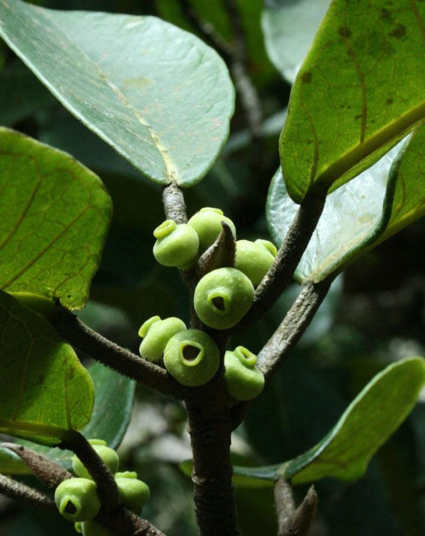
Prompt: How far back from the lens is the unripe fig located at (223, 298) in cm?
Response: 19.9

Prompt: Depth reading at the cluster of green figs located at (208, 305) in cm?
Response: 20.1

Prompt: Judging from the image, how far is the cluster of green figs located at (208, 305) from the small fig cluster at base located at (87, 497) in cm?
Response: 4.5

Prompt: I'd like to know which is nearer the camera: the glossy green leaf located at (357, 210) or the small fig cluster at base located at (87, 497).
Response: small fig cluster at base

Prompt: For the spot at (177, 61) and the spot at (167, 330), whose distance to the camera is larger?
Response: spot at (177, 61)

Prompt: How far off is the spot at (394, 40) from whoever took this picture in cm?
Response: 20.7

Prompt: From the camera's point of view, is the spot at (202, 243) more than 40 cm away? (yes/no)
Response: No

